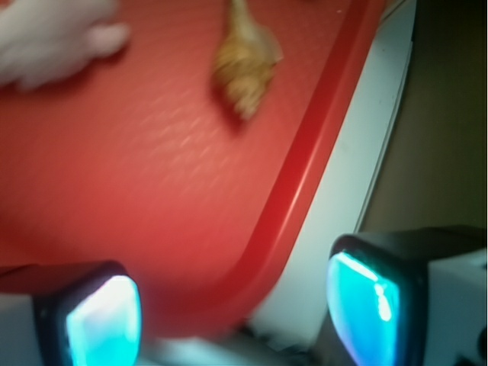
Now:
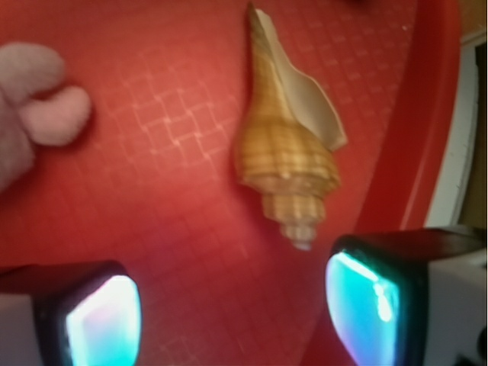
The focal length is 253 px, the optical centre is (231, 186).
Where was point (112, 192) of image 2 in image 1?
[135, 89]
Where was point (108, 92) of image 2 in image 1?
[140, 32]
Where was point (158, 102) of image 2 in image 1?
[170, 40]
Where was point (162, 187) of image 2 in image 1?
[167, 90]
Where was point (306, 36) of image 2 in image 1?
[267, 11]
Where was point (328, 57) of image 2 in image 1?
[281, 25]
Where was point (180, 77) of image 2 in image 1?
[184, 28]
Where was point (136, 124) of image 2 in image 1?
[155, 52]
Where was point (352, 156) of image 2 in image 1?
[295, 87]
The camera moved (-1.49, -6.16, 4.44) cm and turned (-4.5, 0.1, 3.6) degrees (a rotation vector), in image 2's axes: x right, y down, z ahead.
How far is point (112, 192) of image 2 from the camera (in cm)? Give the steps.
In image 1: (135, 89)
Lens distortion: small
With the camera's turn undone = (135, 89) rotated by (4.5, -0.1, -3.6) degrees = (125, 72)
Shift in y = 72 - 192 = -120 px
Pixels from centre = 72 - 186 = -114 px
Depth = (focal length * move down - pixels from centre * move ahead) / shift = (253 * (-6.16) - (-114) * 4.44) / (-120) = (-1558.48 - (-506.16)) / (-120) = -1052.32 / (-120) = 8.8 cm
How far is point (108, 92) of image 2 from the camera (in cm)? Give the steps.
In image 1: (140, 32)
Lens distortion: too large to triangulate
Depth by eye: about 8.5 cm
